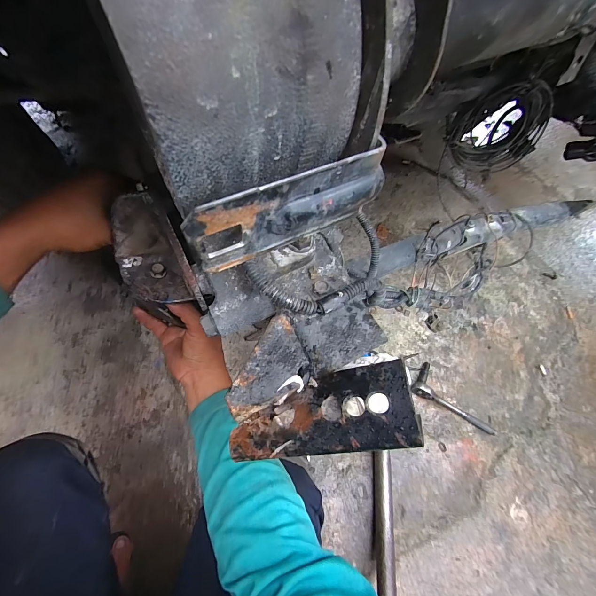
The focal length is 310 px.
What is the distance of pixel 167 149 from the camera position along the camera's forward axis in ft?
0.331

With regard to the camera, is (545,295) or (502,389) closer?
(502,389)

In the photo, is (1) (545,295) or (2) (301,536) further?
(1) (545,295)

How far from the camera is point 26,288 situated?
31.64 inches

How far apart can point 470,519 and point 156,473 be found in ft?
2.177

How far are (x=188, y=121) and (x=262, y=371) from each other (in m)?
0.167

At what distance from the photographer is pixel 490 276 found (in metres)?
0.866

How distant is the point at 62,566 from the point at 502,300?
1.013 meters

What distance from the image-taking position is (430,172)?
1086mm

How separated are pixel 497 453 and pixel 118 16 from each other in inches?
35.03

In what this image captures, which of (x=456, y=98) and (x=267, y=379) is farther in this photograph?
(x=456, y=98)

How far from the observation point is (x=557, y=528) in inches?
25.51

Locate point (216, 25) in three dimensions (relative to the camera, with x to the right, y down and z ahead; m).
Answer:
(-0.024, -0.079, 0.088)

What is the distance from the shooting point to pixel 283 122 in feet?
0.372

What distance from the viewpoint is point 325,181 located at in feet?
0.417

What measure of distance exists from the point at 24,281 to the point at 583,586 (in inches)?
57.51

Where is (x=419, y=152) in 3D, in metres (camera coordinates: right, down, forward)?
(0.450, -0.542, 1.134)

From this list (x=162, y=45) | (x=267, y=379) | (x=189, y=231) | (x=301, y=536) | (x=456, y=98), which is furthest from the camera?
(x=456, y=98)

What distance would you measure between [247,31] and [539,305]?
1.014m

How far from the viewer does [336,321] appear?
238mm

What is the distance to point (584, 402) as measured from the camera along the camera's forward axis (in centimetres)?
76.2

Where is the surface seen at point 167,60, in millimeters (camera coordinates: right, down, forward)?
(-37, -68, 87)

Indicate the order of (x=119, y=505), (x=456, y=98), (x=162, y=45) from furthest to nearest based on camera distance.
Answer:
1. (x=119, y=505)
2. (x=456, y=98)
3. (x=162, y=45)
